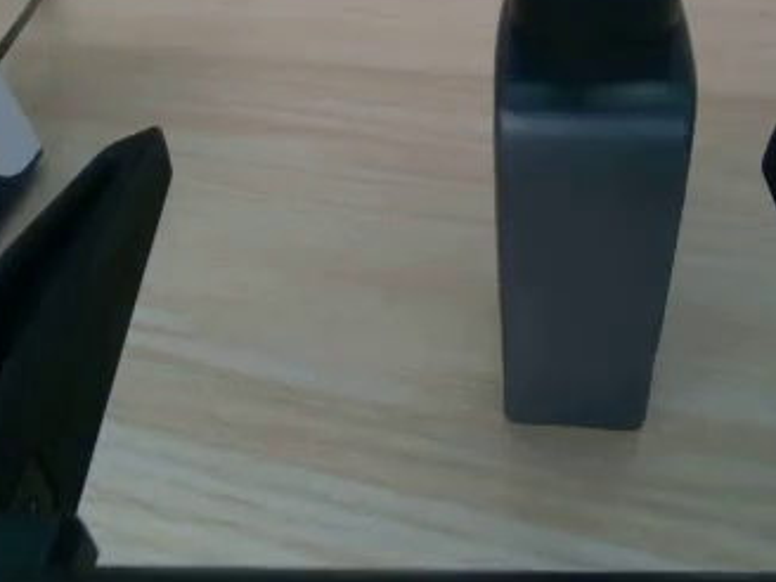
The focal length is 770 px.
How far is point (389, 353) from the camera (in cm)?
22.0
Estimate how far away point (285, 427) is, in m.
0.21
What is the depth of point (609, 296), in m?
0.16
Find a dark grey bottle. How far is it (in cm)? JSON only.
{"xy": [595, 183], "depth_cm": 13.6}
